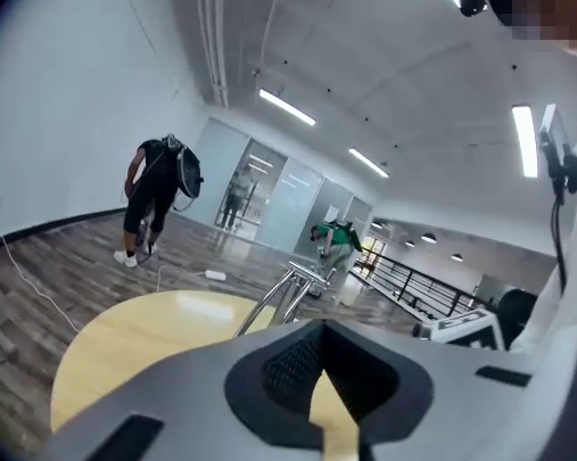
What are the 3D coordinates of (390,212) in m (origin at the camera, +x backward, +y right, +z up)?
(-4.753, 3.187, 0.595)

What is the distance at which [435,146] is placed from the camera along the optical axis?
2.848m

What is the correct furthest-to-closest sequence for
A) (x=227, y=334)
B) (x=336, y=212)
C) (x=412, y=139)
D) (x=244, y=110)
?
(x=336, y=212), (x=244, y=110), (x=412, y=139), (x=227, y=334)

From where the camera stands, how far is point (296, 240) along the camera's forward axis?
492.3cm

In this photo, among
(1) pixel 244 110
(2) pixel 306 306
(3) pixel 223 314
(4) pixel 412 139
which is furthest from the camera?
(1) pixel 244 110

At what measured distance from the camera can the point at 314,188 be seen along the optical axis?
478.4 cm

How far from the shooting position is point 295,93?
358.7 centimetres

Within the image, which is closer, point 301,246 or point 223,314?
point 223,314

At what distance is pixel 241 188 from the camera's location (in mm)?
4397

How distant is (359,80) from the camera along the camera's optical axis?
8.296 ft

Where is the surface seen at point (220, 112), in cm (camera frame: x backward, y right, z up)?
(-386.7, -183.3, 297.3)

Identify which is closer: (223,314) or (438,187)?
(223,314)

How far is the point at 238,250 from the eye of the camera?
3.451m

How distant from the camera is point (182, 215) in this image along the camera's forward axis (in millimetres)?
4153

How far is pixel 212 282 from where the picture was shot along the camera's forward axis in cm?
191.5

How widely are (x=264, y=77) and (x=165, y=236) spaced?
3.979 m

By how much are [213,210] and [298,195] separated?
2.269m

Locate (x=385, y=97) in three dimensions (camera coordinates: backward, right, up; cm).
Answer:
(-257.0, 180.3, 271.5)

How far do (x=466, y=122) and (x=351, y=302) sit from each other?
411.7 cm

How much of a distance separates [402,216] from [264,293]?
4380 millimetres

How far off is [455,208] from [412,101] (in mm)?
2634

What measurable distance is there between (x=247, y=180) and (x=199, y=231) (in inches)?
68.88

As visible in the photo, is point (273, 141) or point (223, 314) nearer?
point (223, 314)
